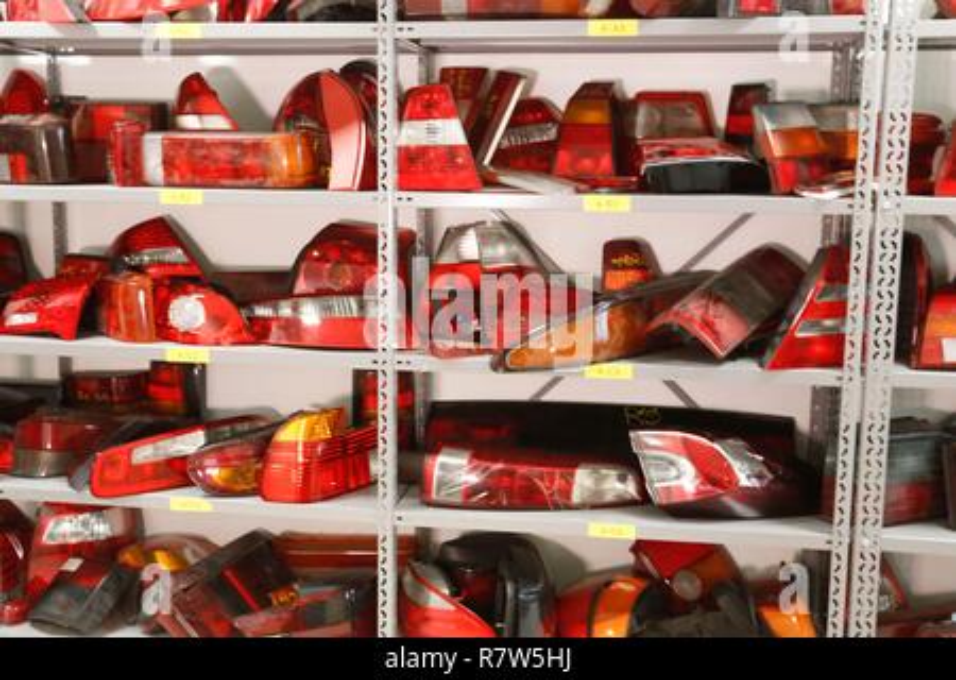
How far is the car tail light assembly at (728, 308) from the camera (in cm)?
263.1
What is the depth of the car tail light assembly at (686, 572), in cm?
289.1
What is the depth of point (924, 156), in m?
2.652
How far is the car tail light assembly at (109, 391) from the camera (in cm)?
327.0
